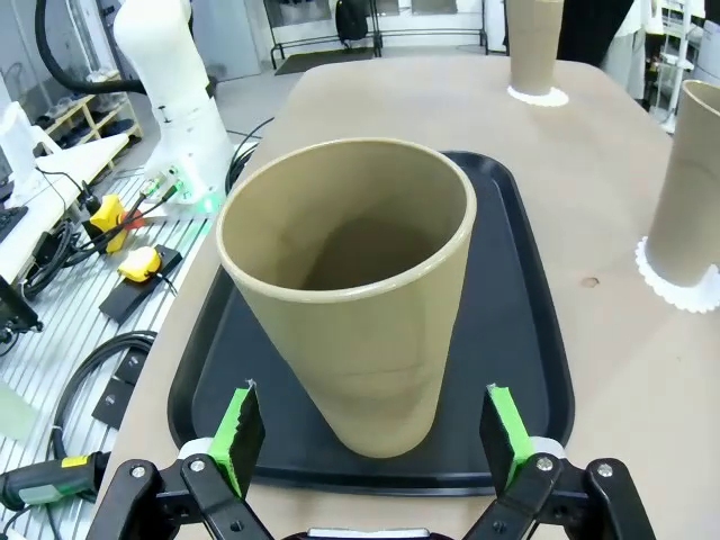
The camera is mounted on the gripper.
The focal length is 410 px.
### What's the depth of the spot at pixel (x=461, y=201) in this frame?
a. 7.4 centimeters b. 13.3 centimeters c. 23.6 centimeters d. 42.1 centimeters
b

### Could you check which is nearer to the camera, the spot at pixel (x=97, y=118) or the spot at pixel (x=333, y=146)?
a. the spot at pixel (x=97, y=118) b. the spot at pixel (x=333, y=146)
b

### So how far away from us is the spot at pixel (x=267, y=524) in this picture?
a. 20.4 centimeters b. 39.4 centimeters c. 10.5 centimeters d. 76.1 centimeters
a

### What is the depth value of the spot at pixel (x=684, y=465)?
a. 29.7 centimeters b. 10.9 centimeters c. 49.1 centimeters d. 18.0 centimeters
d

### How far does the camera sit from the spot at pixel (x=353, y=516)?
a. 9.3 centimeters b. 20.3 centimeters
b

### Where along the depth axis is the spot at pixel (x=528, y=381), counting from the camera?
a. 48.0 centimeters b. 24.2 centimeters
b

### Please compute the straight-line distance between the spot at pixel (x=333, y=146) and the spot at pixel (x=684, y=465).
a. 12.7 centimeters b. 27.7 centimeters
b

